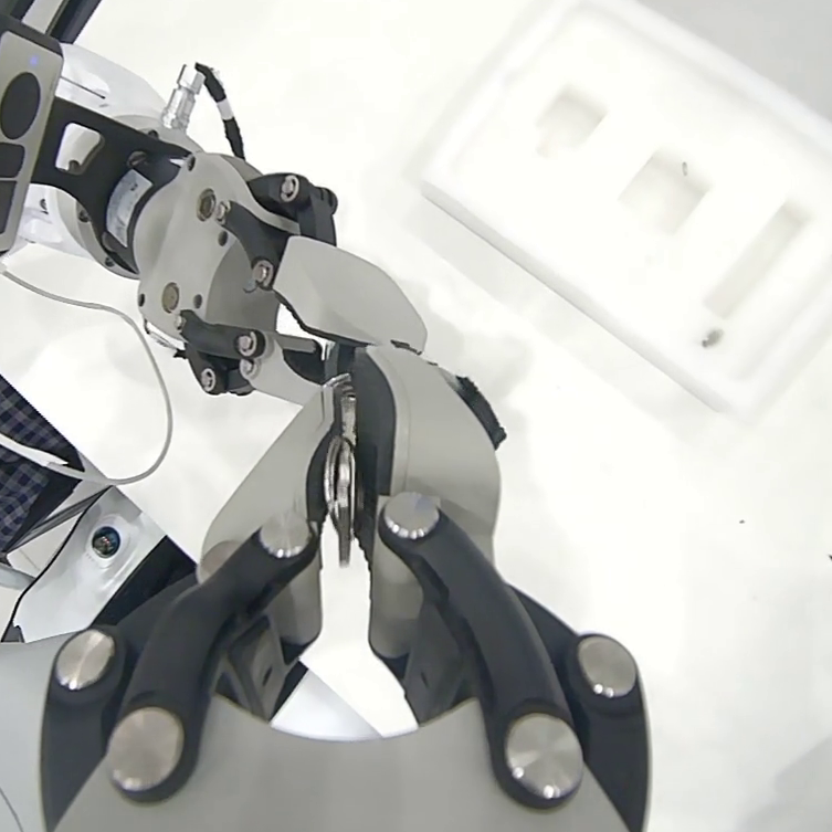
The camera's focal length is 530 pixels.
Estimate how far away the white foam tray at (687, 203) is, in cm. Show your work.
Real size ≈ 21.4 cm
Edge pixels: (582, 309), (753, 73)
Size in pixels = √((753 - 582)² + (309 - 73)²) = 291 px
Depth = focal length · real size / size in pixels = 530 · 21.4 / 291 = 39.0 cm
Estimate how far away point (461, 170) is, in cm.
42.3
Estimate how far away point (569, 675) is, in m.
0.069
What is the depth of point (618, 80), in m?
0.402
